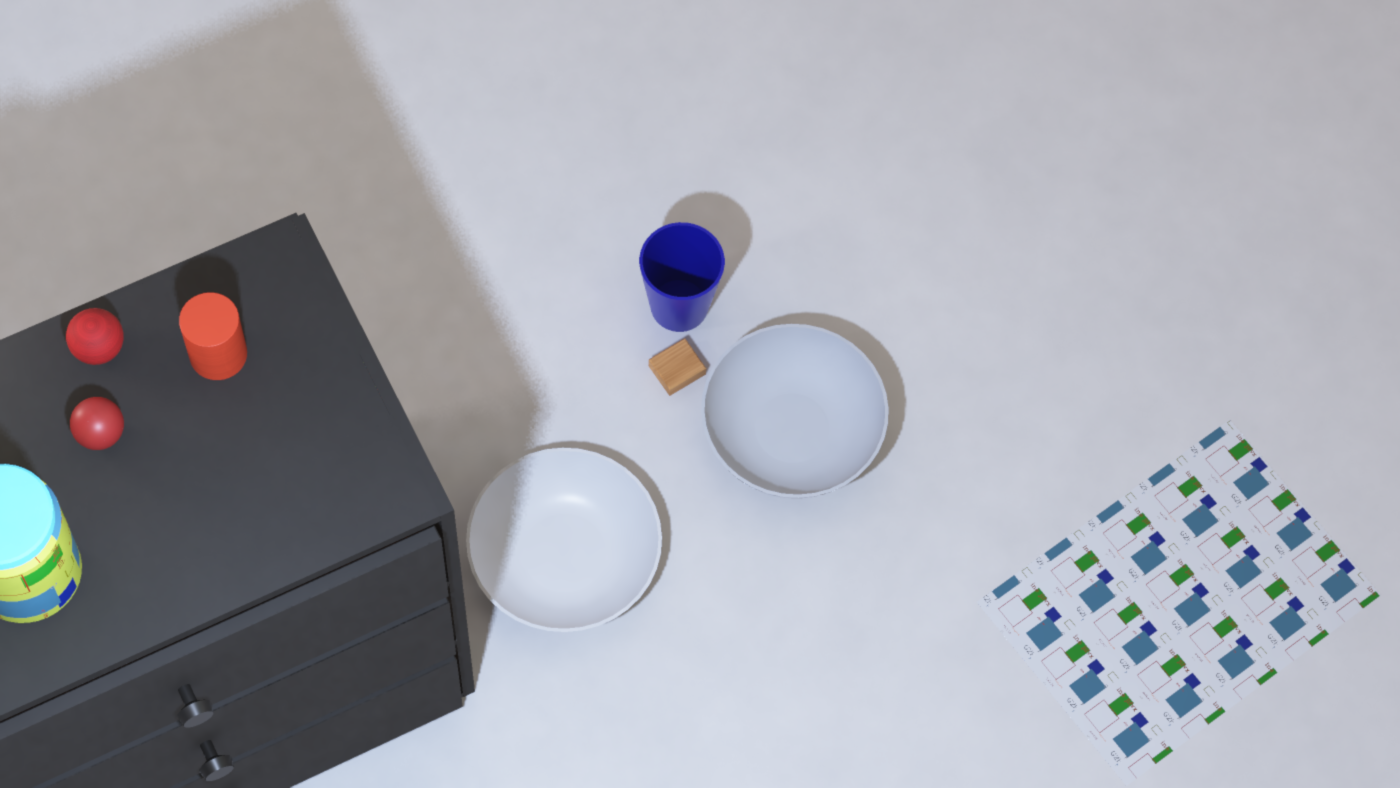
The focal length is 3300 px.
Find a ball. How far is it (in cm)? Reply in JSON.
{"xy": [94, 336], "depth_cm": 246.9}
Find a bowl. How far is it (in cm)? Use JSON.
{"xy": [564, 539], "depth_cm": 294.6}
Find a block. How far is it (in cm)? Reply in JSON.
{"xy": [677, 367], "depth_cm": 299.7}
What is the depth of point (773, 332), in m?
2.99
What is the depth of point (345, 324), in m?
2.52
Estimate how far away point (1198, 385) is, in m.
3.02
